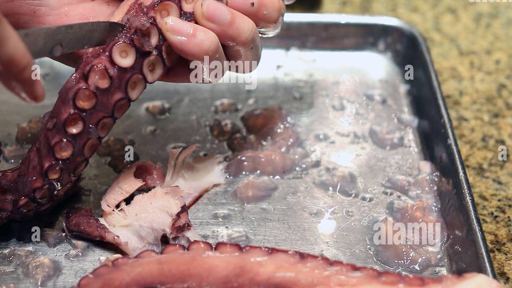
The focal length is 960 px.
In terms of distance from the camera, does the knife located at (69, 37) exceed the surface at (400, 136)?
No.

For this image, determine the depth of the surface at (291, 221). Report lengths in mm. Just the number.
540

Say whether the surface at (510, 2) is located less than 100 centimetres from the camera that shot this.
Yes.

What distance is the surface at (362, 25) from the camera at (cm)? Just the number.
64.2

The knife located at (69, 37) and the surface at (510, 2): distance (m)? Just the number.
0.392

